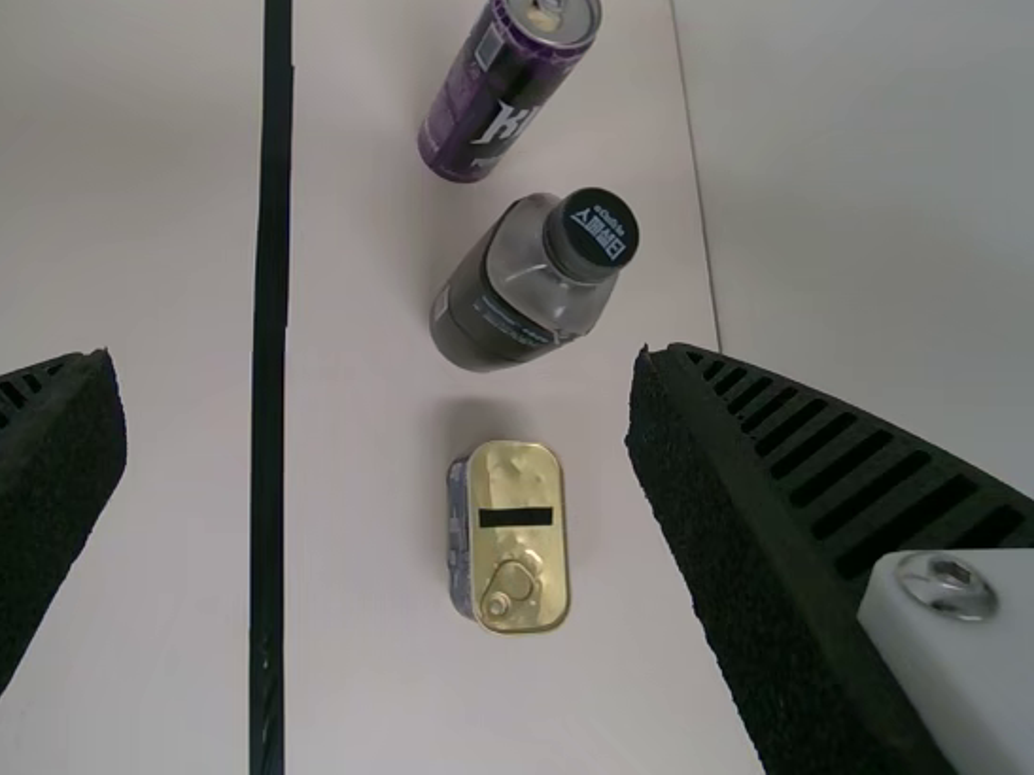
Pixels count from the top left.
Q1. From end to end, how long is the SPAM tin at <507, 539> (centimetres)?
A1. I'd guess 10.0 centimetres.

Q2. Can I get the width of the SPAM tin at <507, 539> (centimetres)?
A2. Approximately 6.5 centimetres.

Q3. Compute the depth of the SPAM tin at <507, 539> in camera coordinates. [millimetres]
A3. The camera is 398 millimetres from the SPAM tin at <507, 539>.

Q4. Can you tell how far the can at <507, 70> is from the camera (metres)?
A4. That's 0.383 metres.

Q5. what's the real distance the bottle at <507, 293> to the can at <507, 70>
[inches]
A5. About 4.7 inches, straight-line.

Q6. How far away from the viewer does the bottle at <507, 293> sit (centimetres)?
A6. 35.5 centimetres or so.

